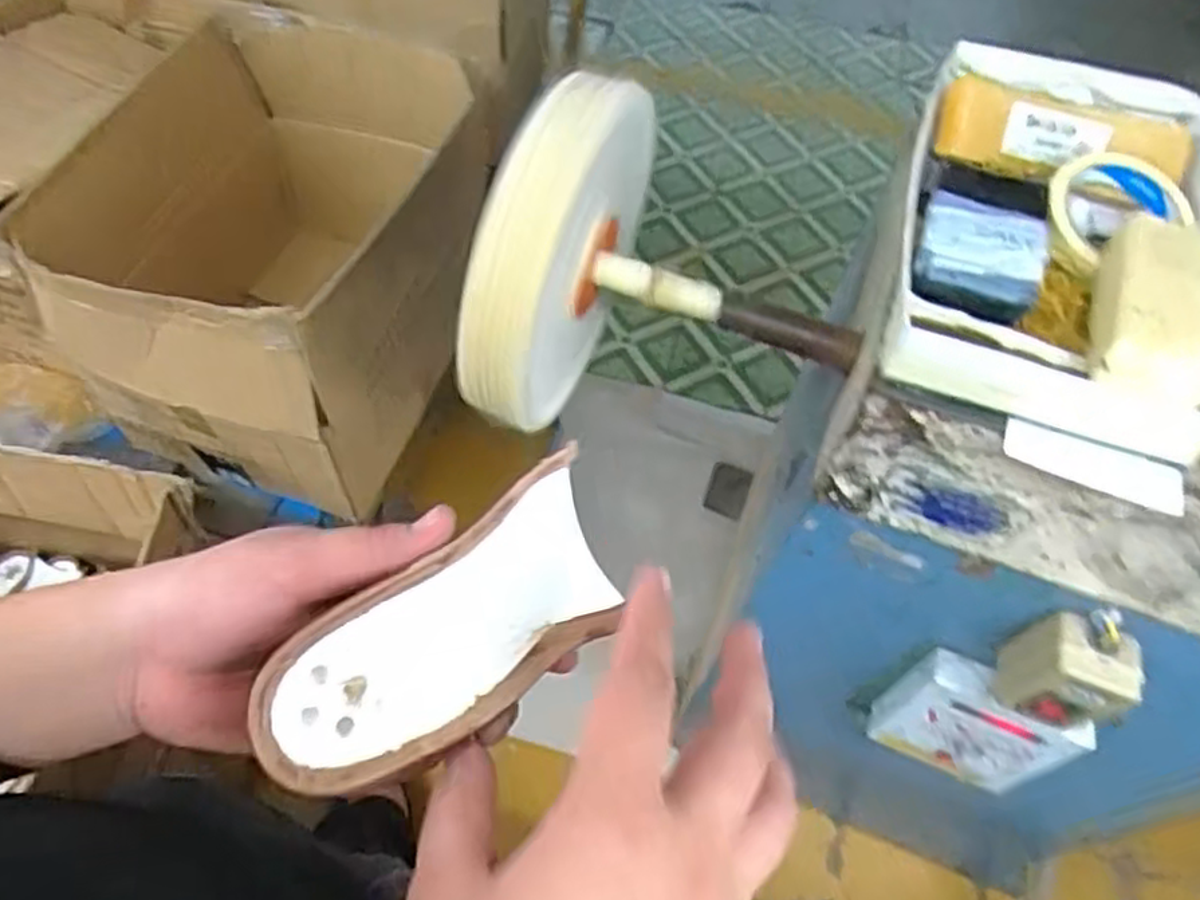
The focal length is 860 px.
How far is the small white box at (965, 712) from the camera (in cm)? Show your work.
Endpoints: (890, 685), (1064, 764)
True size ≈ 17.9 cm
Apparent size = √((1064 − 890)² + (764 − 685)²) = 191 px
Depth = focal length × true size ÷ apparent size = 860 × 17.9 ÷ 191 = 80.6 cm
